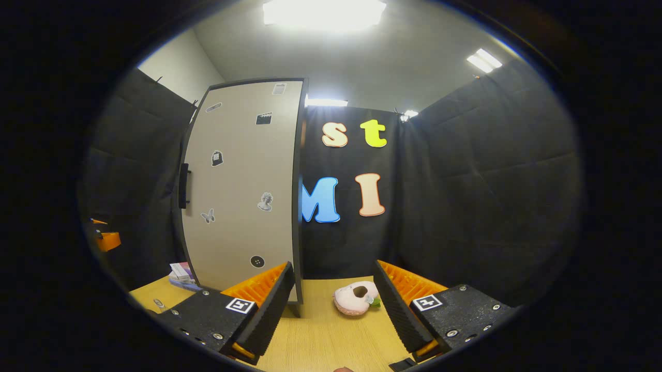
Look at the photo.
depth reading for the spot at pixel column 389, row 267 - 0.128 m.
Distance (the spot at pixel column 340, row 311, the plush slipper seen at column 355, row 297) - 0.098 m.
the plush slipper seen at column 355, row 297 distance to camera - 0.452 m.
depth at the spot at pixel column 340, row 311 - 0.447 m.
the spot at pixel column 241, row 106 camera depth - 0.328 m.
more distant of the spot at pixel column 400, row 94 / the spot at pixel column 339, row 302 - The spot at pixel column 400, row 94.
